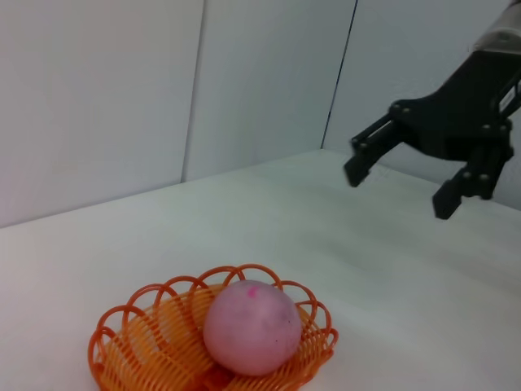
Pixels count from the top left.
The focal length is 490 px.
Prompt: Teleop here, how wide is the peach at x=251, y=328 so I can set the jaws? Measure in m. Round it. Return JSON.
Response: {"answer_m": 0.06}

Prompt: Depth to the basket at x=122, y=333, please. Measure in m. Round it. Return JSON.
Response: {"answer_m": 0.30}

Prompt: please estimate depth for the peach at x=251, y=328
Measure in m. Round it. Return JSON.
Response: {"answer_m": 0.30}

